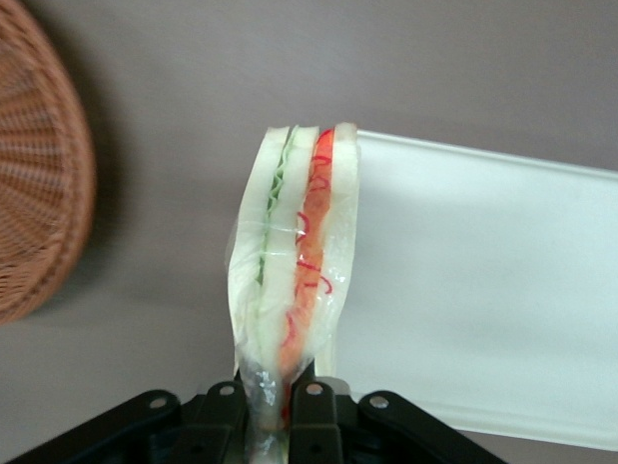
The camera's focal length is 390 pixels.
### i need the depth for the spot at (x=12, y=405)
Approximately 39.5 centimetres.

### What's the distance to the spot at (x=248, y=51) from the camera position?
Maybe 30.0 centimetres.

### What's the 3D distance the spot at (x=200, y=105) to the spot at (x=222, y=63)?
Around 3.7 centimetres, point to point.

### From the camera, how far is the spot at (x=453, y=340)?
The spot at (x=453, y=340) sits about 36.2 centimetres away.

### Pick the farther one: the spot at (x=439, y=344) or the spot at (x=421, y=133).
It would be the spot at (x=439, y=344).

